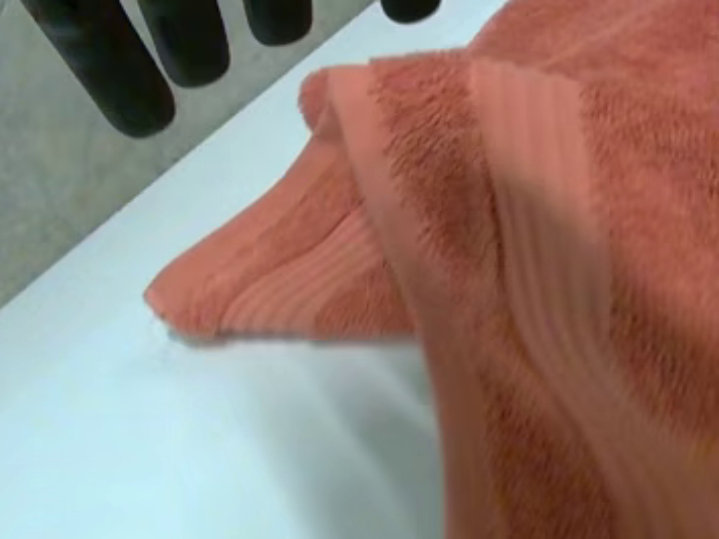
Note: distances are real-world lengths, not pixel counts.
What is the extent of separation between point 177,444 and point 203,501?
0.140 feet

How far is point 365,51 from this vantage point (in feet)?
1.83

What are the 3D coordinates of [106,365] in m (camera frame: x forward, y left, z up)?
(0.432, 0.134, -0.051)

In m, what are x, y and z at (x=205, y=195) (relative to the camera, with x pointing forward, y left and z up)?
(0.531, 0.100, 0.048)

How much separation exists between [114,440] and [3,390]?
157 mm

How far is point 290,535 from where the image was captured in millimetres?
263

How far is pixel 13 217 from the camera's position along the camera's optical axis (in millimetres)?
594

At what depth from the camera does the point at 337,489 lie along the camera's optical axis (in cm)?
26.5

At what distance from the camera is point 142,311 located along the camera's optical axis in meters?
0.45

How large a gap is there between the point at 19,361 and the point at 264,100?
25.0 centimetres

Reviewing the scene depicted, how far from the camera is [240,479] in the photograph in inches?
11.72

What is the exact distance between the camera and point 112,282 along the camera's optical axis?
512 millimetres

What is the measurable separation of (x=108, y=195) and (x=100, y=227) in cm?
2.5

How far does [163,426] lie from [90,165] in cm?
30.5

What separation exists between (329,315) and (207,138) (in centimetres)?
33.0

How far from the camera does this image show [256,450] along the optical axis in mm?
304

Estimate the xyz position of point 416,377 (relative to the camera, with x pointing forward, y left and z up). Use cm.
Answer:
(28.0, -2.0, -3.8)

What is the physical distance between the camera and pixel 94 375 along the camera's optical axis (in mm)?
430
